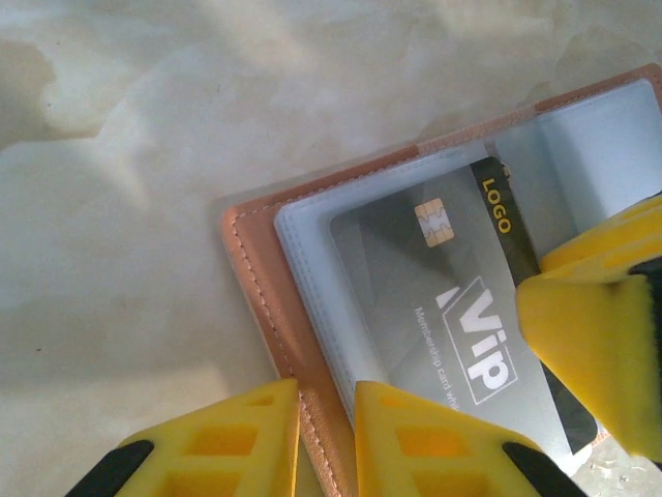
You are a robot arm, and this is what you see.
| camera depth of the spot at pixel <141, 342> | 0.093 meters |
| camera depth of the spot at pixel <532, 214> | 0.116 meters |
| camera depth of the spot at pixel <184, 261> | 0.097 meters |
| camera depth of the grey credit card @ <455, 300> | 0.105 meters |
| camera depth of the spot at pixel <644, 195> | 0.132 meters |
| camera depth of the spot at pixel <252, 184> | 0.103 meters |
